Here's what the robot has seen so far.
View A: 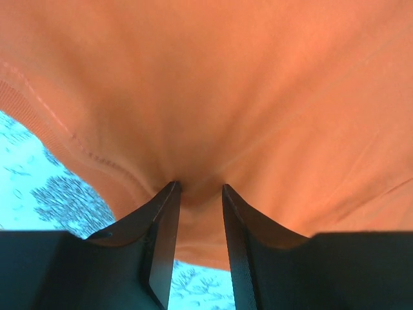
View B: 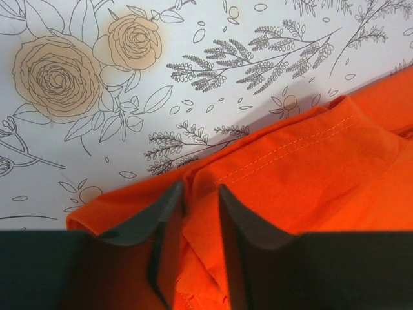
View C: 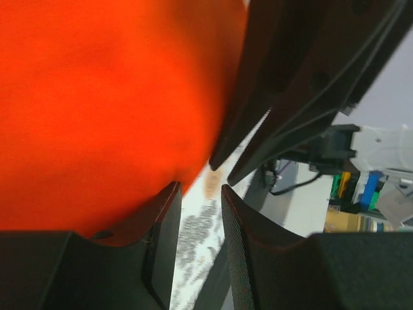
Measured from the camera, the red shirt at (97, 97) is 10.6cm away.
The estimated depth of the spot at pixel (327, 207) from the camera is 281.5cm.
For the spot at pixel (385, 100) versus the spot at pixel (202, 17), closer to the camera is the spot at pixel (202, 17).
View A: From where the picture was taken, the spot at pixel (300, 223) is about 17.8cm away.
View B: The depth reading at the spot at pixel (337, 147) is 16.7cm.
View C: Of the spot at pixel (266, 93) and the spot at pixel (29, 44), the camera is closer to the spot at pixel (29, 44).
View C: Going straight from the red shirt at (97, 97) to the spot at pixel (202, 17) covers 7.7cm.
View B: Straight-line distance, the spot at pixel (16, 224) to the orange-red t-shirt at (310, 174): 18.4cm.
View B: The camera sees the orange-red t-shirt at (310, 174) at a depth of 17.4cm.
